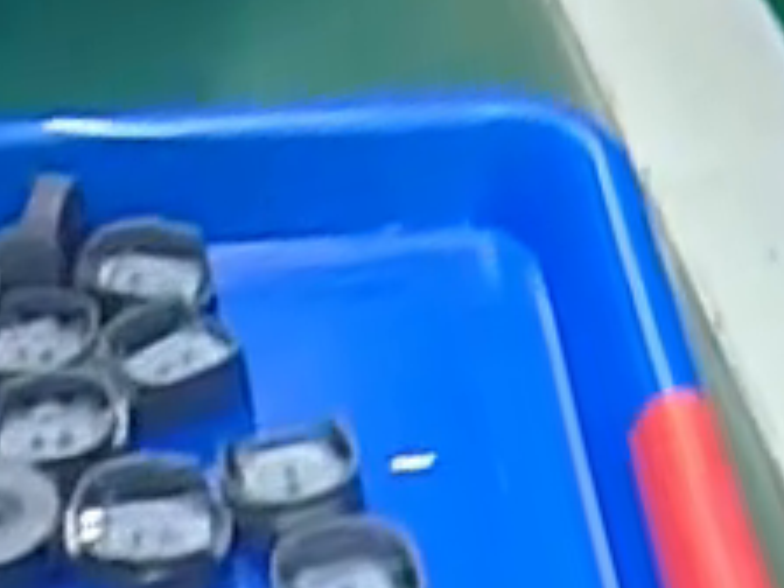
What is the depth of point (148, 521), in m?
0.353
